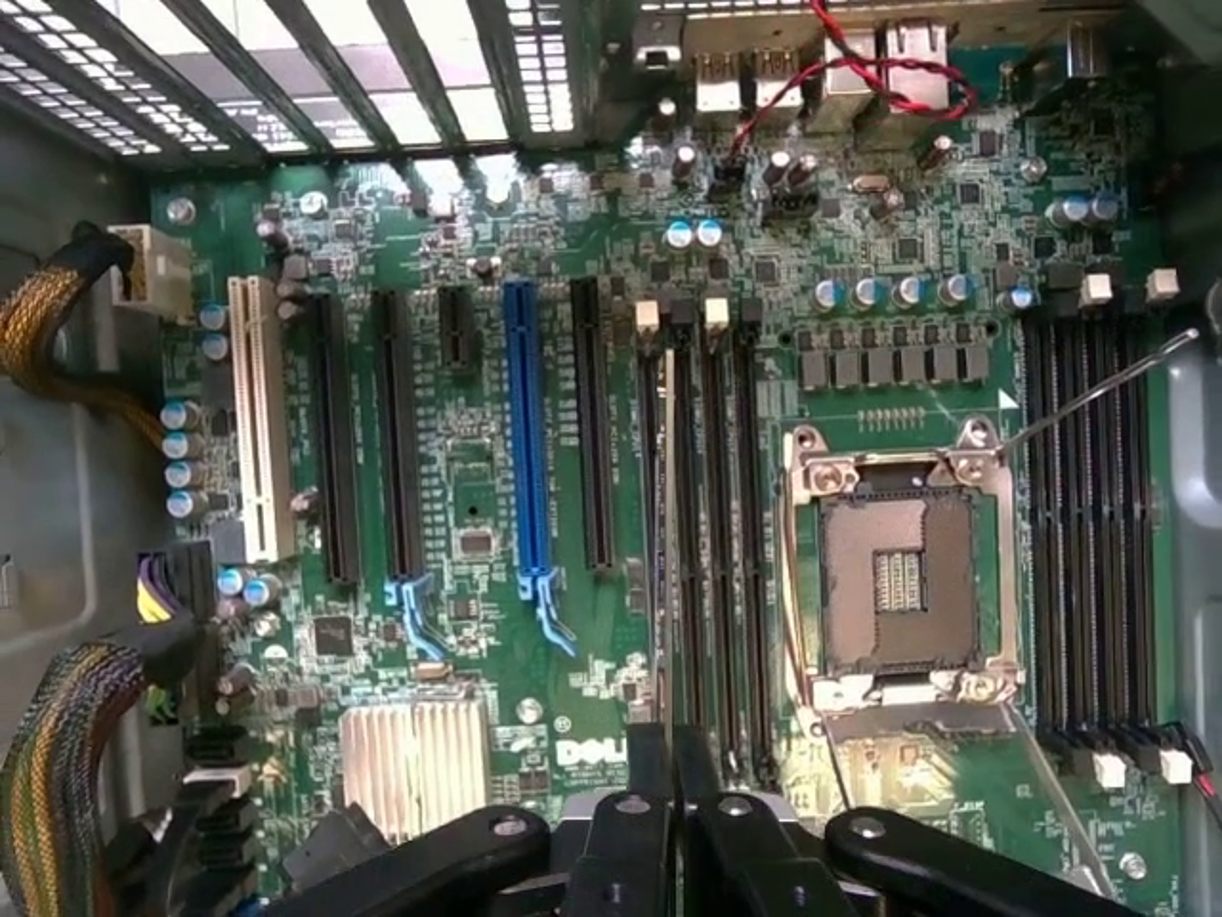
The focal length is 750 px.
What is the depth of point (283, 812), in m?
0.242
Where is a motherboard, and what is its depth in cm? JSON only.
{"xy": [562, 449], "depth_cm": 24.0}
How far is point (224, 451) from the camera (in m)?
0.237
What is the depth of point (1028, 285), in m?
0.240
